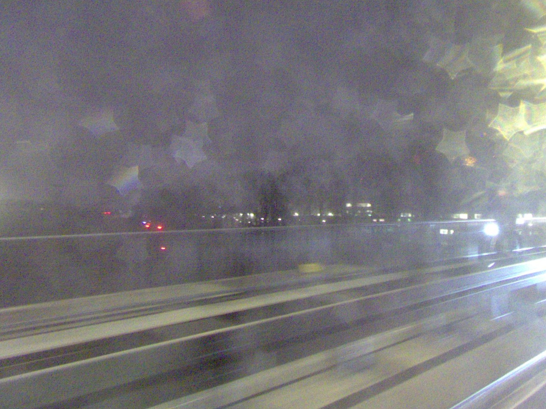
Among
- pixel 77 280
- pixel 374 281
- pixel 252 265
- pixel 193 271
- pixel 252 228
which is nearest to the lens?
pixel 252 228

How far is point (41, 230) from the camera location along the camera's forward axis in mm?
4446

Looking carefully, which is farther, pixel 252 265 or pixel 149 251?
pixel 252 265

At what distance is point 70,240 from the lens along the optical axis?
4516 millimetres

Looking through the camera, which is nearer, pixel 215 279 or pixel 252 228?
pixel 252 228

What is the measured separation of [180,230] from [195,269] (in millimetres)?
69111

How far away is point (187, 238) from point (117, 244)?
0.89m

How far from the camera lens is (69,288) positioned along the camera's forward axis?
55.5 metres

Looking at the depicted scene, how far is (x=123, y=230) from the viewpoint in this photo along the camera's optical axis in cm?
495

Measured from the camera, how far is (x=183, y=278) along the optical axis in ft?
207

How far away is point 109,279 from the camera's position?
60.8 metres

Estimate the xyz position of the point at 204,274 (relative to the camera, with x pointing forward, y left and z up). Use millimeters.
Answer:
(65632, 10668, -10697)

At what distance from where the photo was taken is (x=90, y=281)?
2384 inches

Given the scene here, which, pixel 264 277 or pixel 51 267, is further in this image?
pixel 264 277

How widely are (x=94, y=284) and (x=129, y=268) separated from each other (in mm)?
15628

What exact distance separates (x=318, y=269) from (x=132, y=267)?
33023mm

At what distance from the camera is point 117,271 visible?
7053cm

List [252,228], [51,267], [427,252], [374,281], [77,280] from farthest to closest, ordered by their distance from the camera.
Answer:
1. [77,280]
2. [374,281]
3. [427,252]
4. [252,228]
5. [51,267]

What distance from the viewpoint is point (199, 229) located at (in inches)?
218

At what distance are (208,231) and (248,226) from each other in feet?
2.11

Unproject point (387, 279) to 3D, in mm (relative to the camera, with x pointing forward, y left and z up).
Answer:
(59183, -16722, -10543)

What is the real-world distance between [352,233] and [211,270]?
63.7 m

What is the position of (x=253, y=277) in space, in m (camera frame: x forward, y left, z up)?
(61.62, 2.76, -10.50)
